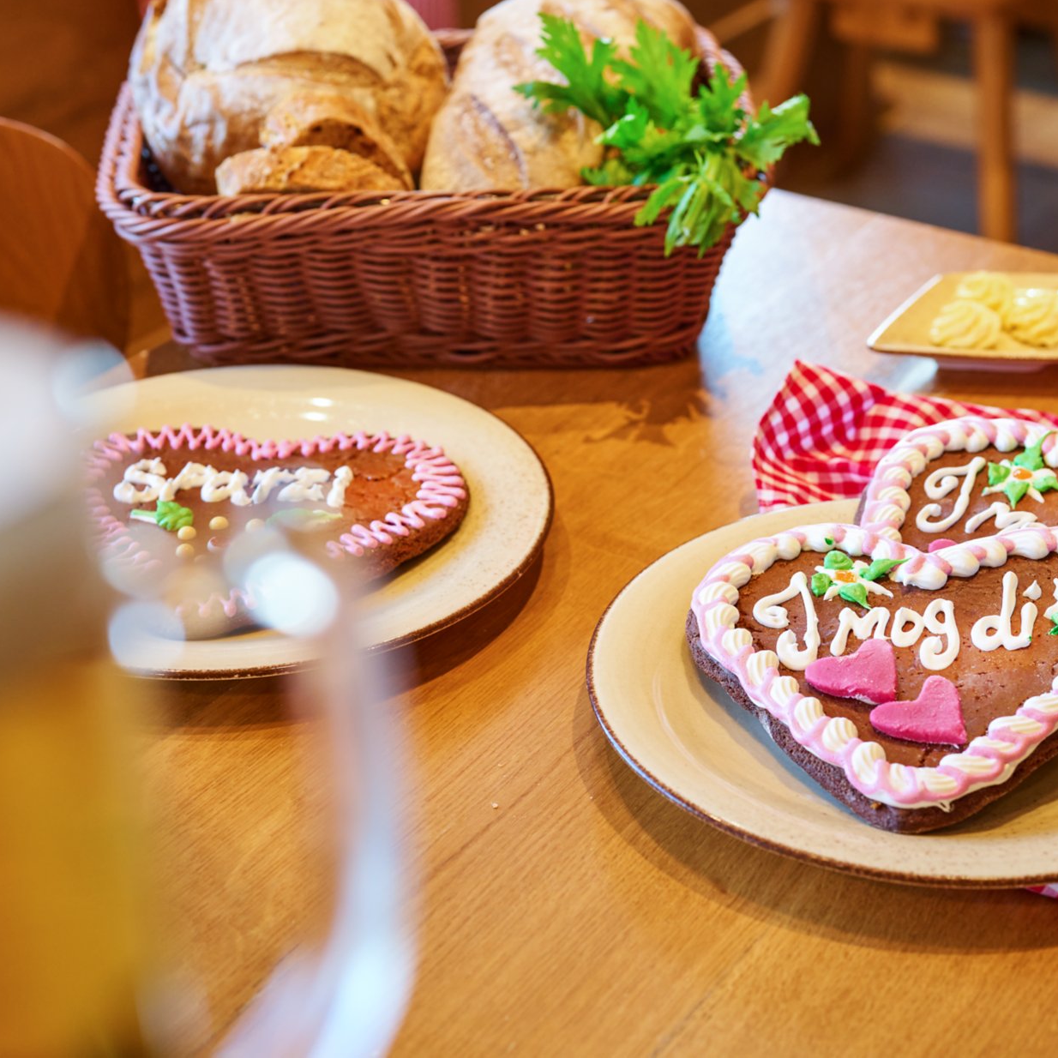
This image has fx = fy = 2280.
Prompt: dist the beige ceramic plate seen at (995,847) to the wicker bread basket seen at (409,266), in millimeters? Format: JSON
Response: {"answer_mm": 442}

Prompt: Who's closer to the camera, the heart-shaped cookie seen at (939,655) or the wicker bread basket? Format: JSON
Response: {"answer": "heart-shaped cookie"}

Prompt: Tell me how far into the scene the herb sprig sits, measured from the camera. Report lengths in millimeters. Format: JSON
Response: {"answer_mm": 1129}

